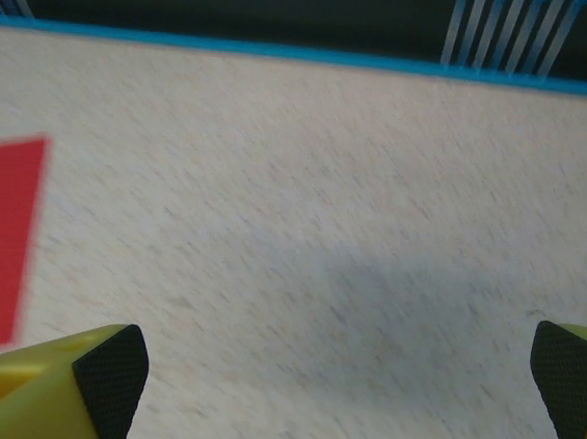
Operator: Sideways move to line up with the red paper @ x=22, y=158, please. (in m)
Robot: left: 0.259
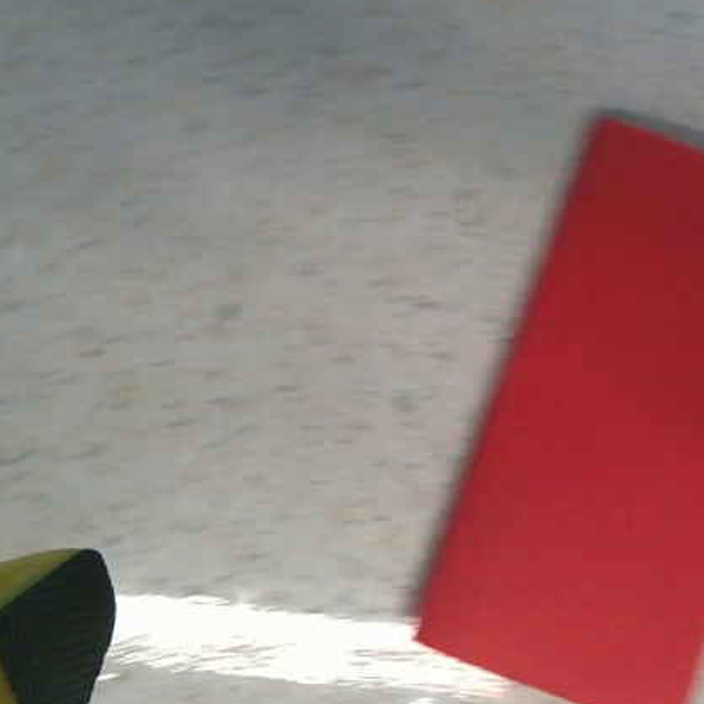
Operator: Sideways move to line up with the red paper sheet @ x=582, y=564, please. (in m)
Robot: right: 0.053
